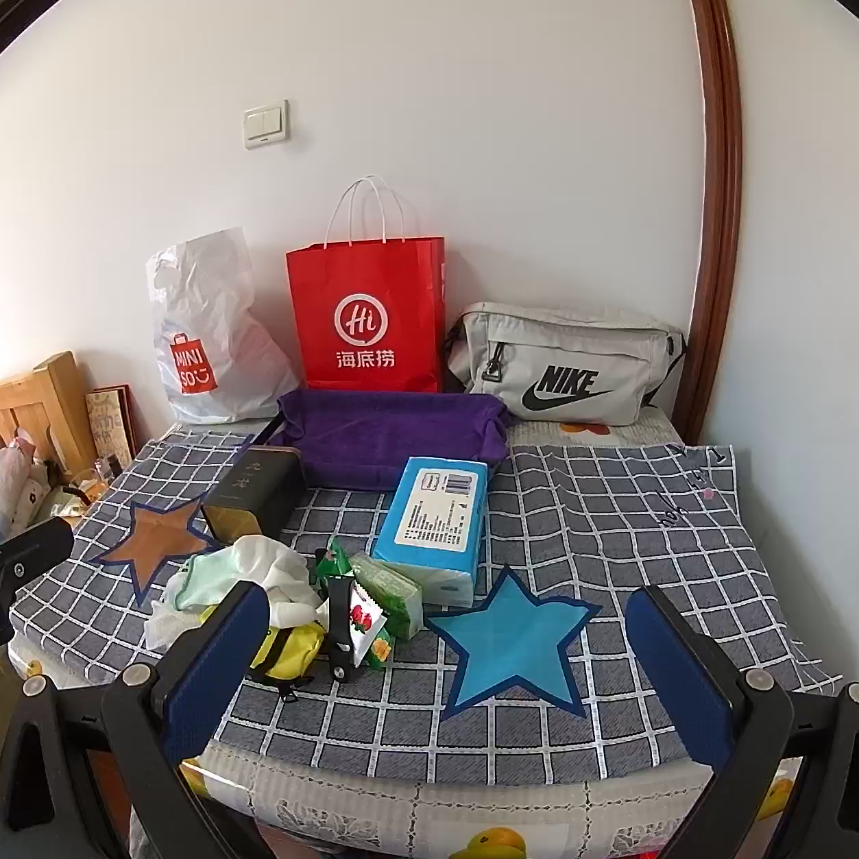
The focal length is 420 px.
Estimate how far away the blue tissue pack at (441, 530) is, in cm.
39.0
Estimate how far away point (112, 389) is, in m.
0.796
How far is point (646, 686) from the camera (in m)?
0.292
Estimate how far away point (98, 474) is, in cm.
75.0
